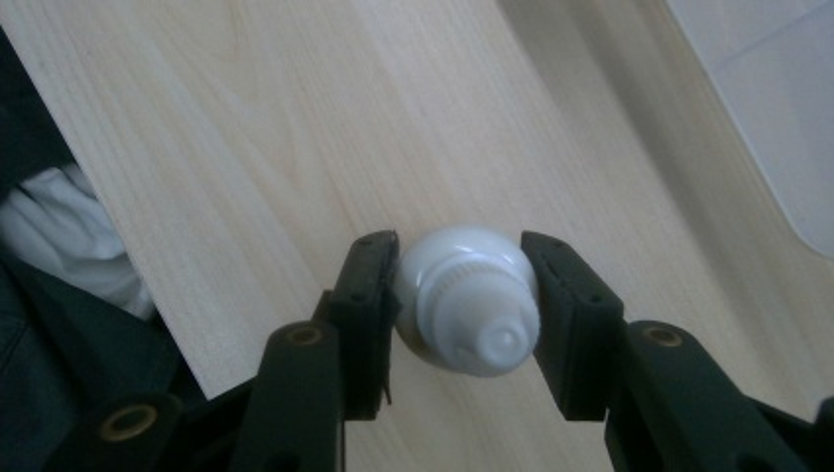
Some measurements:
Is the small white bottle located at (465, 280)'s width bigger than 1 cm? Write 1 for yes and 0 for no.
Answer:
1
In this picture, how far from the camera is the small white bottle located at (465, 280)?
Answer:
7.7 cm
